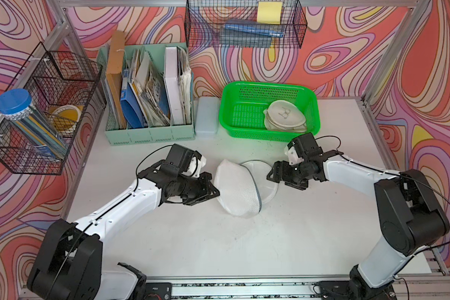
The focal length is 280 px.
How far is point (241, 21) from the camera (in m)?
0.886
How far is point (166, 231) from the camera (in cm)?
86.1
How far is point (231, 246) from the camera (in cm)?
83.8
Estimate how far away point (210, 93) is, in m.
1.242
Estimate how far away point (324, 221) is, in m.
0.898
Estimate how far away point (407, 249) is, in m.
0.473
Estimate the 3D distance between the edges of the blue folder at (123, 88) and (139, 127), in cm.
16.0
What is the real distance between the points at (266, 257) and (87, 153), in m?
0.764
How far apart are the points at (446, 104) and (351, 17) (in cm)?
41.6
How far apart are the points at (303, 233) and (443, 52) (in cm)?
69.4
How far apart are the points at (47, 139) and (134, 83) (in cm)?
34.2
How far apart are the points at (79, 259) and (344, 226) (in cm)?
75.1
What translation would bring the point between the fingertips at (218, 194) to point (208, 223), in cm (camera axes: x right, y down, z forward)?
-3.2, 10.4, 5.5
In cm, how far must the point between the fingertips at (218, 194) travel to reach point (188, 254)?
20.8
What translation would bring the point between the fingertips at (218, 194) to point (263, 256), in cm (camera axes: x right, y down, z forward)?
13.3, 18.4, -0.4
